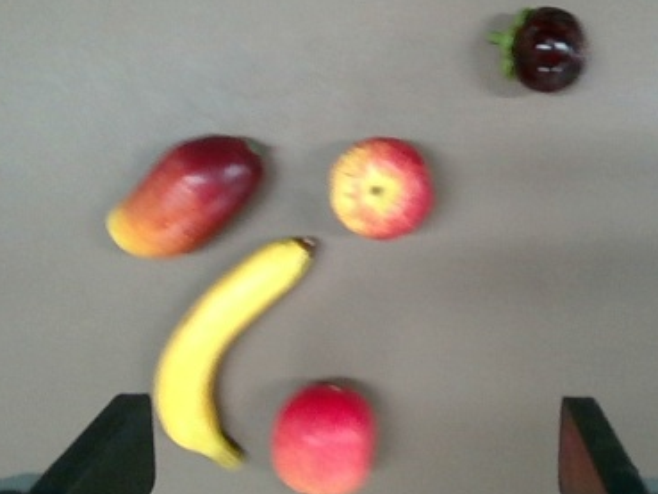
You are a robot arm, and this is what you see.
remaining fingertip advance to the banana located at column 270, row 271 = 13.5 in.
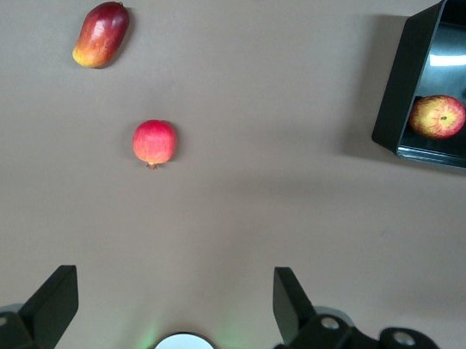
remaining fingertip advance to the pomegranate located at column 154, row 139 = 15.9 in.
